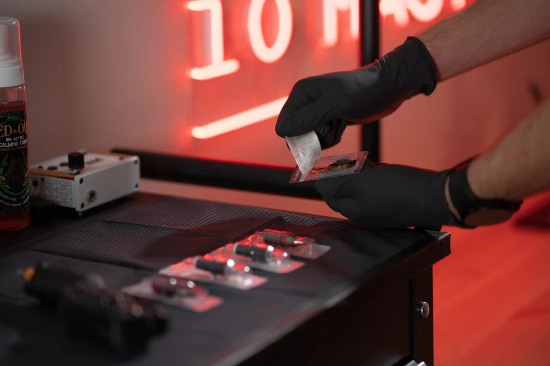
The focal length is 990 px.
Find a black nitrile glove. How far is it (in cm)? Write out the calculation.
Pixel: (357, 94)
Endpoints: (275, 128), (433, 62)
Size in pixels = sqrt((433 - 275)^2 + (128 - 62)^2) = 171 px
Actual size ≈ 19.6 cm
Depth = focal length * actual size / size in pixels = 990 * 19.6 / 171 = 113.5 cm
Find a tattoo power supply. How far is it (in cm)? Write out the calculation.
Pixel: (84, 178)
Endpoints: (29, 183), (138, 174)
Size in pixels = sqrt((138 - 29)^2 + (183 - 174)^2) = 109 px
Actual size ≈ 12.0 cm
Depth = focal length * actual size / size in pixels = 990 * 12.0 / 109 = 109.0 cm
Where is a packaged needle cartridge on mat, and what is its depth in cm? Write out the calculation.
Pixel: (214, 272)
Endpoints: (160, 270), (266, 278)
Size in pixels = sqrt((266 - 160)^2 + (278 - 270)^2) = 106 px
Actual size ≈ 9.4 cm
Depth = focal length * actual size / size in pixels = 990 * 9.4 / 106 = 87.8 cm
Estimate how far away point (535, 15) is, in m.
1.110
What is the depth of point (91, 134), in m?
1.398
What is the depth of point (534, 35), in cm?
112.1
